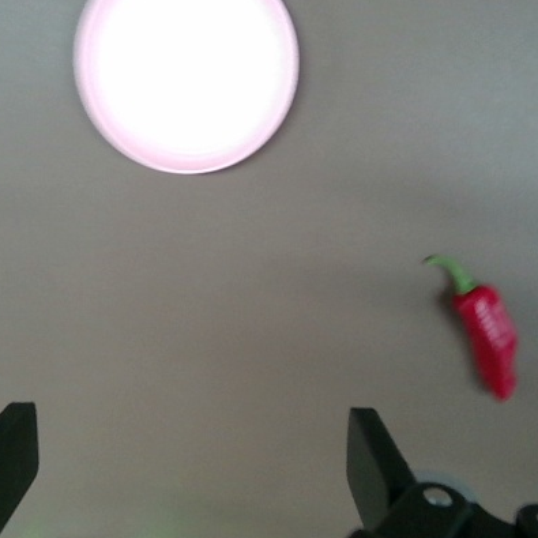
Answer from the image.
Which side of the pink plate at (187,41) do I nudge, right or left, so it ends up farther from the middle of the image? right
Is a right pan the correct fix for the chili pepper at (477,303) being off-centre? yes
